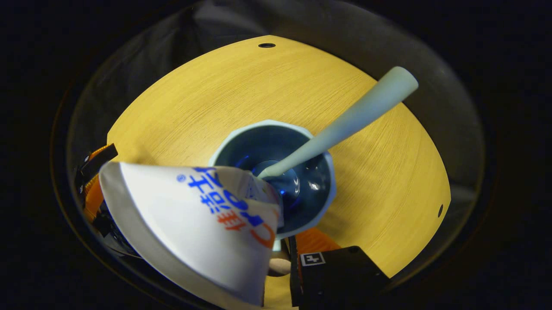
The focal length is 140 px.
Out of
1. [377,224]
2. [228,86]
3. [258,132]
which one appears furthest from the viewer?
[228,86]

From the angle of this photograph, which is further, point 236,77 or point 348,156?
point 236,77

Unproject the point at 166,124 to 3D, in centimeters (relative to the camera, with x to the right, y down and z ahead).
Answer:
(-20.7, -7.5, 19.5)

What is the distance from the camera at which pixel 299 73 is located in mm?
234

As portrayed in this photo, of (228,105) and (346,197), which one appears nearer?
(346,197)

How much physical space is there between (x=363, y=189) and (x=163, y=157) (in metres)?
0.326

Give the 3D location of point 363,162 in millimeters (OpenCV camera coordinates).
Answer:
(135, 5, 182)

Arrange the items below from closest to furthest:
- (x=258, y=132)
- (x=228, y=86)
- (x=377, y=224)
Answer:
(x=258, y=132)
(x=377, y=224)
(x=228, y=86)

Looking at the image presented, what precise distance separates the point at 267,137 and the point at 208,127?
0.144m

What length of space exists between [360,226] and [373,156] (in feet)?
0.420

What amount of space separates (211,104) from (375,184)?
30.9cm

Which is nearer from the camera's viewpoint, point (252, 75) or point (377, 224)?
point (377, 224)

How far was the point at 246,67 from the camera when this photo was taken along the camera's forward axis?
23.8cm

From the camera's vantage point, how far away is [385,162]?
0.181 m

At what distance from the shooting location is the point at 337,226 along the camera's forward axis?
157 mm

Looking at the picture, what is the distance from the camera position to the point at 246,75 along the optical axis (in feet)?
0.748

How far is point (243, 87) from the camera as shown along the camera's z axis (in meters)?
0.218

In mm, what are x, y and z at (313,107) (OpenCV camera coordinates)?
(62, -97, 207)

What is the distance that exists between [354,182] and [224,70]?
0.356 meters

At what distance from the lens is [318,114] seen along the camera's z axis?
0.666 ft

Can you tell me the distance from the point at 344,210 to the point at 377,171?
91 mm

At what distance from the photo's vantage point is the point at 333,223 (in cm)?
15.9

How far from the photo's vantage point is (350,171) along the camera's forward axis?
178 millimetres
